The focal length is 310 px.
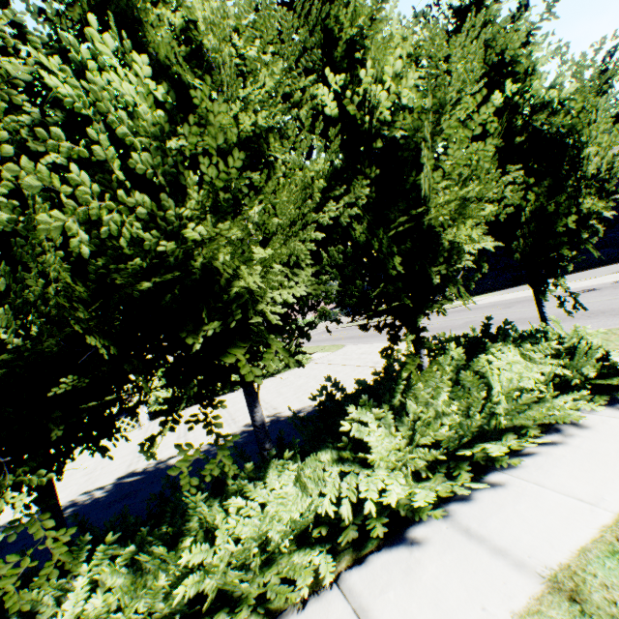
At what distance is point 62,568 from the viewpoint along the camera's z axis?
2738 mm

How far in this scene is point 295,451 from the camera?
356 centimetres

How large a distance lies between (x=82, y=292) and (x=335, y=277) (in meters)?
2.12

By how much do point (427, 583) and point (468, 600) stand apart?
32cm

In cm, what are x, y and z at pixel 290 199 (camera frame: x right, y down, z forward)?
(-16, -96, 271)

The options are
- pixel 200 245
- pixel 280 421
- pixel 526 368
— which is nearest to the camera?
pixel 200 245

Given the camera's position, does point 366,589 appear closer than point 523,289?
Yes

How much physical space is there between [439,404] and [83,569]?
3.90m

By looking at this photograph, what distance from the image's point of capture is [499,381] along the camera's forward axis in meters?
4.30

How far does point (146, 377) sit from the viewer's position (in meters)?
2.39

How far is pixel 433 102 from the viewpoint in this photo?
122 inches

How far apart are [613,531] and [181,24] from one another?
6015mm

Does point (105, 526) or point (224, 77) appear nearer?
point (224, 77)

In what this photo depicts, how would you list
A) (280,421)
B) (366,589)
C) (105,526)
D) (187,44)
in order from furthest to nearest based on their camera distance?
(280,421)
(187,44)
(105,526)
(366,589)

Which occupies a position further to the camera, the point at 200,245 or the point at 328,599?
the point at 328,599

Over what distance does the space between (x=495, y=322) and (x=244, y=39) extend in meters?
13.7

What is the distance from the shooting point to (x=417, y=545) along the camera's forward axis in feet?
9.55

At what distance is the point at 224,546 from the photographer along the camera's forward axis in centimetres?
280

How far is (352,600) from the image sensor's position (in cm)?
257

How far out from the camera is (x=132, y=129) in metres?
2.69

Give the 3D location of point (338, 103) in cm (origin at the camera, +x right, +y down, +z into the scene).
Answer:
(42, -294, 443)

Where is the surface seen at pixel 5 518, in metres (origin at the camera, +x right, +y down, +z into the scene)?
(-6.94, 4.78, 7.07)

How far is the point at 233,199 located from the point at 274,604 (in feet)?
12.2
